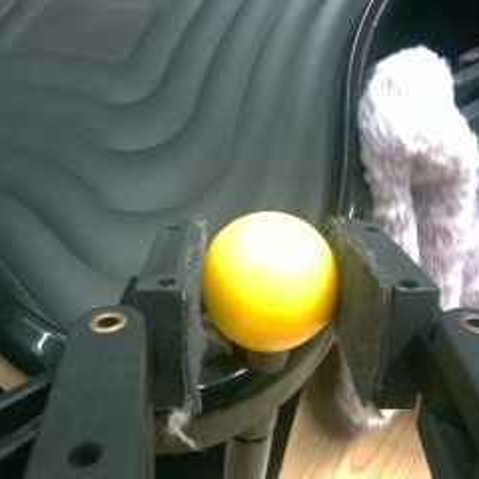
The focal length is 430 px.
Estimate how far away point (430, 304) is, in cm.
7.2
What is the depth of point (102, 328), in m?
0.071
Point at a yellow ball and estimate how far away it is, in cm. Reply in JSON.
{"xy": [270, 282], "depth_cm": 8.9}
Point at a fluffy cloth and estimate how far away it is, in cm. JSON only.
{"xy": [440, 212], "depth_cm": 15.4}
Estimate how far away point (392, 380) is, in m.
0.075
